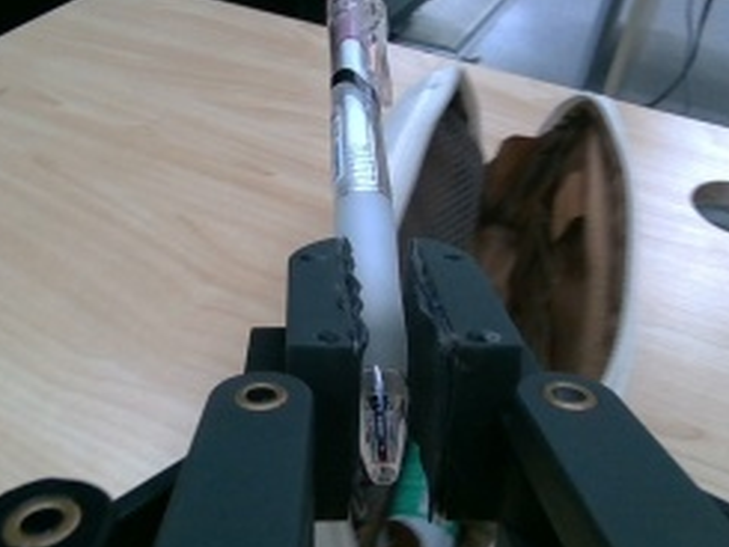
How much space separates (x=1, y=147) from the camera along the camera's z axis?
39.9 cm

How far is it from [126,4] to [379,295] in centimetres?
56.0

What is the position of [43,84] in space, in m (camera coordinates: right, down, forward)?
(-0.235, -0.138, 0.454)

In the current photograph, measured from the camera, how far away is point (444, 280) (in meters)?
0.088

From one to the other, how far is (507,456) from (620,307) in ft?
0.379

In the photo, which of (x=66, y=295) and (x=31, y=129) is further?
(x=31, y=129)

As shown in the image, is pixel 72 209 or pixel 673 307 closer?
pixel 673 307

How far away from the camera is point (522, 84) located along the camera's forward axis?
18.33 inches

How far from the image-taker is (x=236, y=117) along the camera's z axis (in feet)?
1.404

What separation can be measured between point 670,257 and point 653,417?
4.12 inches

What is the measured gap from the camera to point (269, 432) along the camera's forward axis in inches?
2.48

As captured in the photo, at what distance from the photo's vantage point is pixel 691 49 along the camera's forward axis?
5.184ft

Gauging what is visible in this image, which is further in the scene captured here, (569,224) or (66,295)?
(66,295)

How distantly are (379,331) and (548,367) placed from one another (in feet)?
0.485

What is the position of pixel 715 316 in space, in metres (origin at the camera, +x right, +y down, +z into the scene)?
(0.166, 0.020, 0.318)

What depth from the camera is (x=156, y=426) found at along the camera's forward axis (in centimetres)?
26.6

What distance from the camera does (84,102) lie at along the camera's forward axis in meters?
0.438
